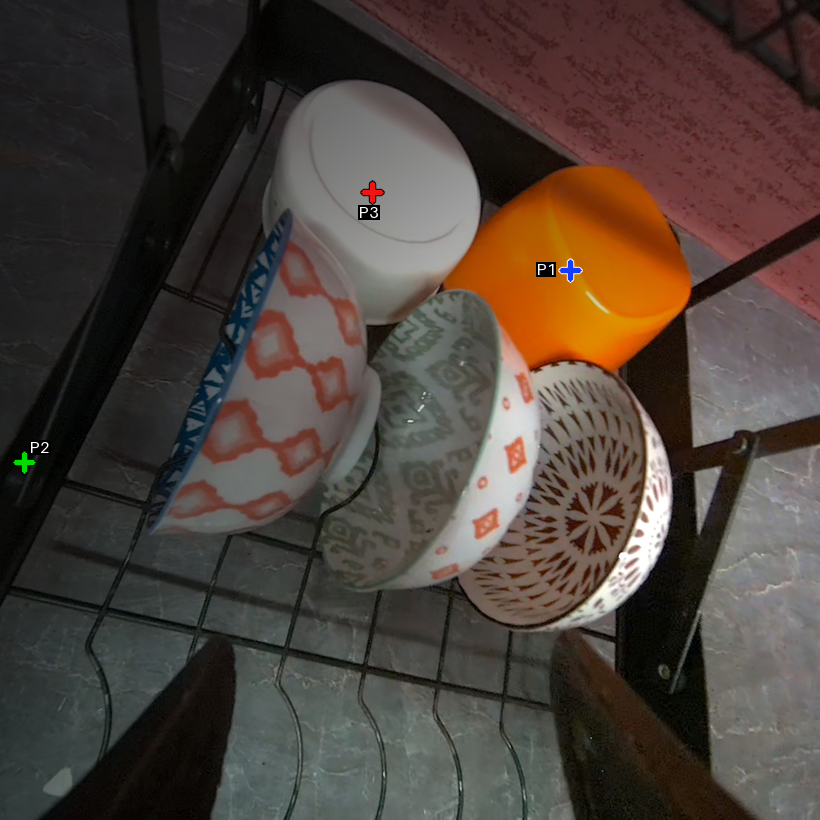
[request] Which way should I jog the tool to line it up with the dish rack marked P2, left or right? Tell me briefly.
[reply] left
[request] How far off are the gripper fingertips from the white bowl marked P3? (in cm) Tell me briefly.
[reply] 17.8 centimeters away.
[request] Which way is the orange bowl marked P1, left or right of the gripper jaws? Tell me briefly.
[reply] My answer: right.
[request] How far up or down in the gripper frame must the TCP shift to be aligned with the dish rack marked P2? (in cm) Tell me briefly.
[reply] Looks like 0.9 centimeters up.
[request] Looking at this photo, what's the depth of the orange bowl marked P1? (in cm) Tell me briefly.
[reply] Estimated at 20.5 centimeters.
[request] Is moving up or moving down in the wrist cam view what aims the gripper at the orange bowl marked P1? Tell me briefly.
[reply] Up from the camera's view.
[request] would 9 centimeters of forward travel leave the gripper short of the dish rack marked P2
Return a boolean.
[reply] False
